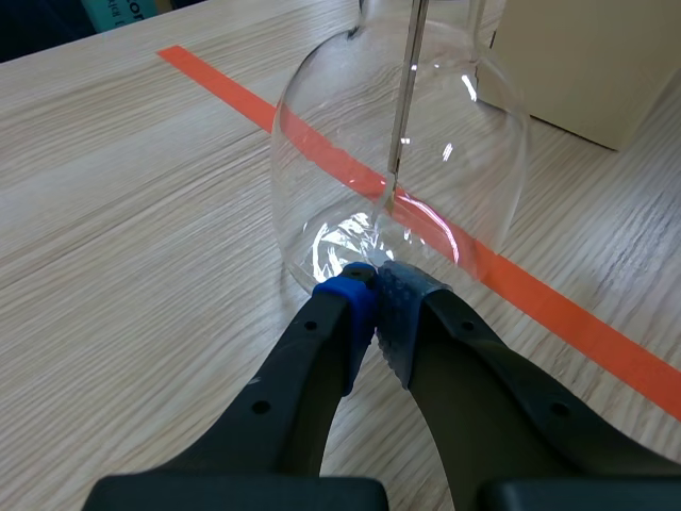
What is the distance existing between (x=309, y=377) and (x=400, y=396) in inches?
3.53

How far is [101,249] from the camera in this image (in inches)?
7.84

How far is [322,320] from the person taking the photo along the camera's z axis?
0.093m

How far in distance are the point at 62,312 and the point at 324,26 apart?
300 mm

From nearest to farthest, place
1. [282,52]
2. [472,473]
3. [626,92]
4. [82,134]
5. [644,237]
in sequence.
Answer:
[472,473] → [644,237] → [626,92] → [82,134] → [282,52]

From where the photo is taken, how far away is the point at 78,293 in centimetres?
18.4

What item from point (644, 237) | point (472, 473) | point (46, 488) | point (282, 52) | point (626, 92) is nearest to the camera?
point (472, 473)

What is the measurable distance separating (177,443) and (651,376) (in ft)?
0.586

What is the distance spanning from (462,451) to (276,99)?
25.5cm

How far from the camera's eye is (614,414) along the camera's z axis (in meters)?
0.151

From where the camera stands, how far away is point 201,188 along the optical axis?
22.6 centimetres

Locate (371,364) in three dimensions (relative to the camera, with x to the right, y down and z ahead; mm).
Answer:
(11, 39, 162)

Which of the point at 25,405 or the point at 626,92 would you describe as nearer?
the point at 25,405

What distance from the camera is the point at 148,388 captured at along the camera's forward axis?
157 millimetres

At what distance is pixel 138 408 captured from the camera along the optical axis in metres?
0.153

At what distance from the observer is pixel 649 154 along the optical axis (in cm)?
24.5

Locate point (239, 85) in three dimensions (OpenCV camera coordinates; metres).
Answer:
(-0.073, -0.125, 0.292)

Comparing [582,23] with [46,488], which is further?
[582,23]

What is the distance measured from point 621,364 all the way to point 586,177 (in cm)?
11.6

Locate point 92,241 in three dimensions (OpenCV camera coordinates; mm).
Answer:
(-123, -11, 202)

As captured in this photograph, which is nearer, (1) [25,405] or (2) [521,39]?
(1) [25,405]

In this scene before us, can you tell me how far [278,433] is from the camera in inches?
2.42

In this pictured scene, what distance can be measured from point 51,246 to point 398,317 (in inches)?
7.11
